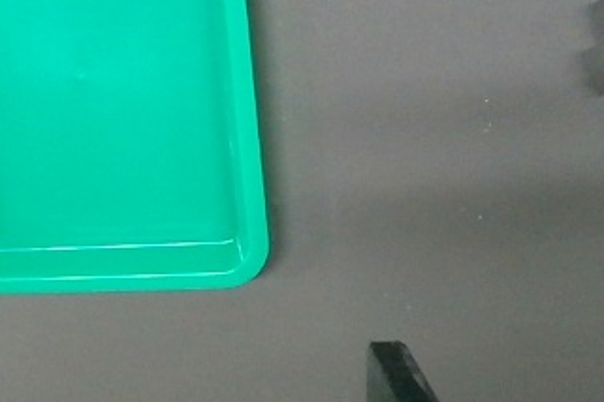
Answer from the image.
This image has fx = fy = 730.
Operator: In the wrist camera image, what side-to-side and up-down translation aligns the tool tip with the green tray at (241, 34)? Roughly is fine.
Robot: 0.04 m right and 0.09 m up to line up with the green tray at (241, 34).
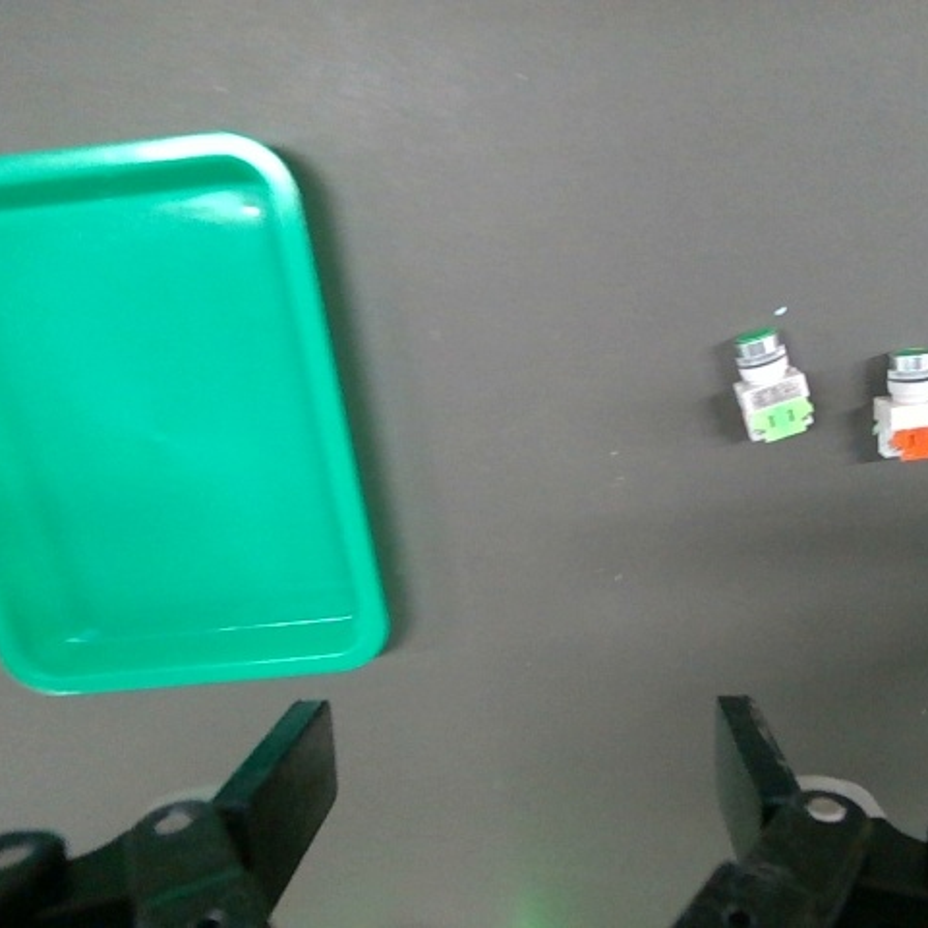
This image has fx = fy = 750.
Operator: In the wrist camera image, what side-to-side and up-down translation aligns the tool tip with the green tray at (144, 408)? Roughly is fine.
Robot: 0.26 m left and 0.08 m up to line up with the green tray at (144, 408).
